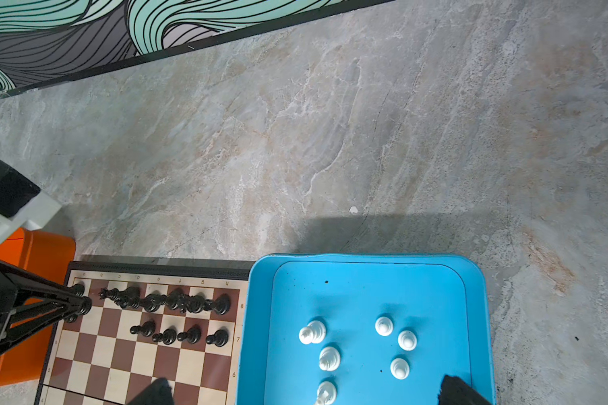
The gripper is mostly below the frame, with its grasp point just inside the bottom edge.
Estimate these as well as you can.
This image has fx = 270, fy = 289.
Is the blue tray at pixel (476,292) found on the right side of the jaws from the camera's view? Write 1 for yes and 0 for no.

1

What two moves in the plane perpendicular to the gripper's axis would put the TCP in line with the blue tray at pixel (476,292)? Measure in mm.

right by 133 millimetres / down by 41 millimetres

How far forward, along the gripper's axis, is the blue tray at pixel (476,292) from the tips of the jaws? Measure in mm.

105 millimetres

